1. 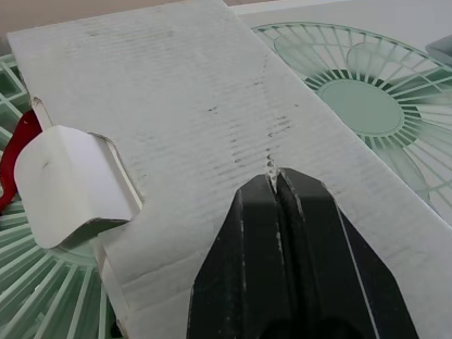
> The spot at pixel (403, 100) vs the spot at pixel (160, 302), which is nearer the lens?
the spot at pixel (160, 302)
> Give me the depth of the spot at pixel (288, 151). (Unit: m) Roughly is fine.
0.12 m
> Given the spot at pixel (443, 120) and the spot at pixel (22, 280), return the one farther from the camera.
the spot at pixel (443, 120)
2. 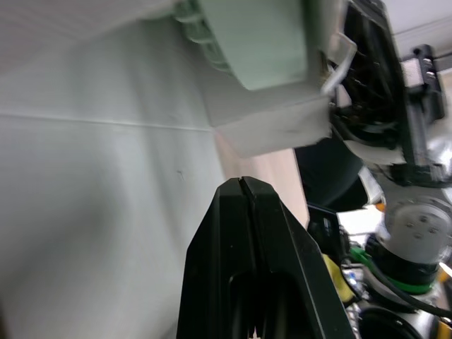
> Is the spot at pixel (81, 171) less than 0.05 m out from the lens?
no
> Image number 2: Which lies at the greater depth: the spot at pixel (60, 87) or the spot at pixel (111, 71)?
the spot at pixel (111, 71)
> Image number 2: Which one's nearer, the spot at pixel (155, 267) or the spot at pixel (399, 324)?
the spot at pixel (155, 267)
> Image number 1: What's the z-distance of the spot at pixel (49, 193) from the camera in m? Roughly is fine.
0.10 m
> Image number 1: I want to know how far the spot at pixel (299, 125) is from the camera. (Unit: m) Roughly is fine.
0.13 m
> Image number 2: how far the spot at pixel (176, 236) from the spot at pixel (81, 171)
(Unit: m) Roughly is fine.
0.06 m
